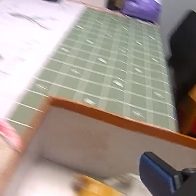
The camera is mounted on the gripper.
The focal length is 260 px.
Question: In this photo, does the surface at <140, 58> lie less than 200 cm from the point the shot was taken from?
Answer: Yes

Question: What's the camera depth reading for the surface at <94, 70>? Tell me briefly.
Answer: Its depth is about 61.8 cm.

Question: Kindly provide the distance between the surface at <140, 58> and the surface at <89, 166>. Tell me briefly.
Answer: That's roughly 44.8 cm.

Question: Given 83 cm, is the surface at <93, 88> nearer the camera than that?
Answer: Yes

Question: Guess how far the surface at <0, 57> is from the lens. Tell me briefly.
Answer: I'd estimate 56.3 cm.

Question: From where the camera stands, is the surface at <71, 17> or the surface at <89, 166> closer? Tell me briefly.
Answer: the surface at <89, 166>

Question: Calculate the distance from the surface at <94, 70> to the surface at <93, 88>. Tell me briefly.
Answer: Best guess: 7.4 cm.

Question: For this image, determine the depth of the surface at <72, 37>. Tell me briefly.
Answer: I'd say 73.6 cm.

